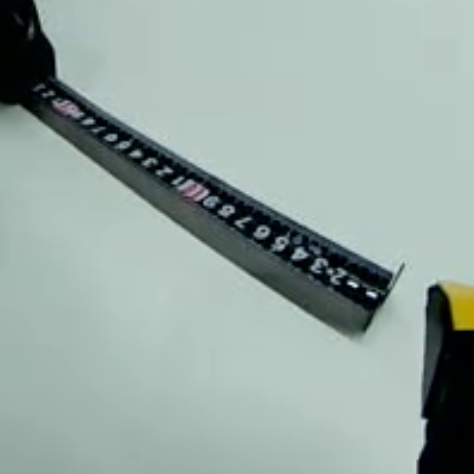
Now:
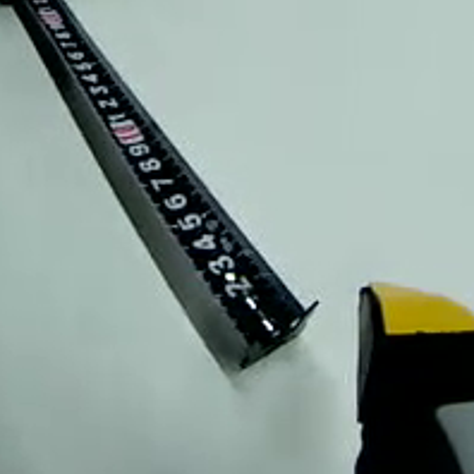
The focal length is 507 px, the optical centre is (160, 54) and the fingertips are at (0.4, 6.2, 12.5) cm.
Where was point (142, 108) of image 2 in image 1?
[195, 167]
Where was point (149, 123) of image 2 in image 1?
[208, 177]
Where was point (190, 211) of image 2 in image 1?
[276, 236]
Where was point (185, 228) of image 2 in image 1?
[279, 249]
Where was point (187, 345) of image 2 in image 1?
[316, 332]
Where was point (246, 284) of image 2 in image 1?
[342, 271]
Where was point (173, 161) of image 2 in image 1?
[243, 202]
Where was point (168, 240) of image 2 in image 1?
[271, 263]
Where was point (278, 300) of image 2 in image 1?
[371, 273]
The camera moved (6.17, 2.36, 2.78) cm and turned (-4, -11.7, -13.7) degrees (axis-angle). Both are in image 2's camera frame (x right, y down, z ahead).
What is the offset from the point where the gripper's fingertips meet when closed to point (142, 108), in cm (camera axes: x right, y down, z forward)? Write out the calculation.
Match in image 1: (195, 167)
Lens distortion: small
With the camera's turn undone = (195, 167) rotated by (4, 11.7, 13.7) degrees = (275, 151)
Shift in x = 275 − 142 = 133 px
Pixels from centre = 275 − 160 = 115 px
Depth = (focal length × move right − pixels from centre × move ahead) ÷ shift = (507 × 6.17 − 115 × 2.78) ÷ 133 = (3128.19 − 319.7) ÷ 133 = 2808.49 ÷ 133 = 21.1 cm
Right of the camera = (x − centre x) × depth ÷ focal length = (142 − 160) × 21.1 ÷ 507 = -0.7 cm
Down from the camera = (y − centre y) × depth ÷ focal length = (108 − 54) × 21.1 ÷ 507 = 2.2 cm
Offset = (right, down, depth) − fingertips = (-0.7, 2.2, 21.1) − (0.4, 6.2, 12.5) = (-1.1, -4.0, 8.6) cm
Is that point where the fingertips would close? no
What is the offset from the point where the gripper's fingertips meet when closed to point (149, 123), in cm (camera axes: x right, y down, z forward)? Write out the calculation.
Match in image 1: (208, 177)
Lens distortion: small
With the camera's turn undone = (208, 177) rotated by (4, 11.7, 13.7) degrees = (286, 164)
Shift in x = 286 − 149 = 137 px
Pixels from centre = 286 − 160 = 126 px
Depth = (focal length × move right − pixels from centre × move ahead) ÷ shift = (507 × 6.17 − 126 × 2.78) ÷ 137 = (3128.19 − 350.28) ÷ 137 = 2777.91 ÷ 137 = 20.3 cm
Right of the camera = (x − centre x) × depth ÷ focal length = (149 − 160) × 20.3 ÷ 507 = -0.4 cm
Down from the camera = (y − centre y) × depth ÷ focal length = (123 − 54) × 20.3 ÷ 507 = 2.8 cm
Offset = (right, down, depth) − fingertips = (-0.4, 2.8, 20.3) − (0.4, 6.2, 12.5) = (-0.8, -3.4, 7.8) cm
Is that point where the fingertips would close? no
